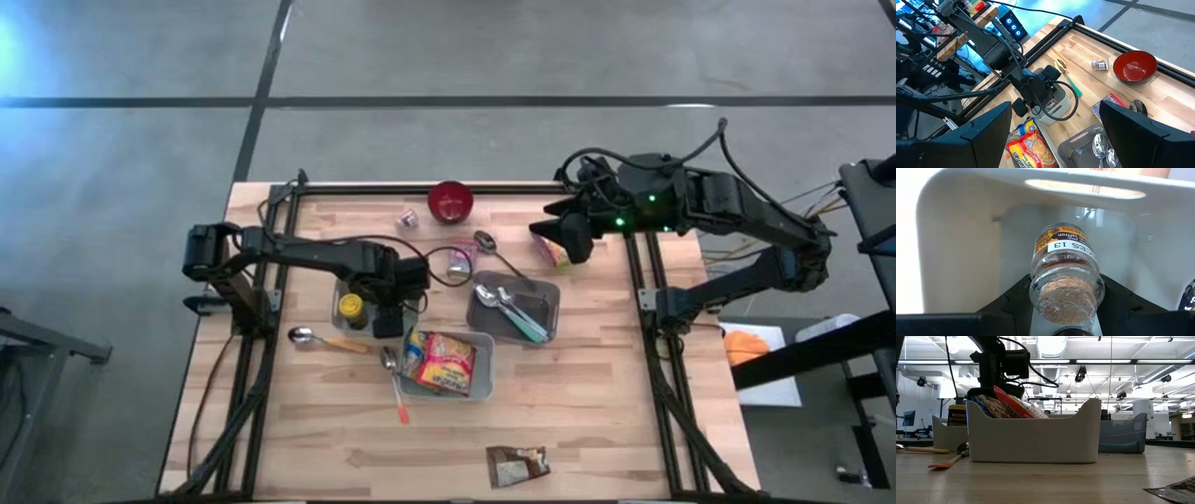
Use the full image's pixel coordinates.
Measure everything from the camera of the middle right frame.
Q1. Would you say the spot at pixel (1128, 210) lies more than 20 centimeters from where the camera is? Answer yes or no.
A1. no

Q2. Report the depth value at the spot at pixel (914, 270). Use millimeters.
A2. 160

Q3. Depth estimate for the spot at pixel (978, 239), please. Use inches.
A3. 4.5

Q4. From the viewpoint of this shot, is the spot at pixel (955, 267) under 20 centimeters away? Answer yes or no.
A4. yes

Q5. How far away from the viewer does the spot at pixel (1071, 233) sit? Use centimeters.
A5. 9.6

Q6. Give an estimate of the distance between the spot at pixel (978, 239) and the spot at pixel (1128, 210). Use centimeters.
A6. 12.0

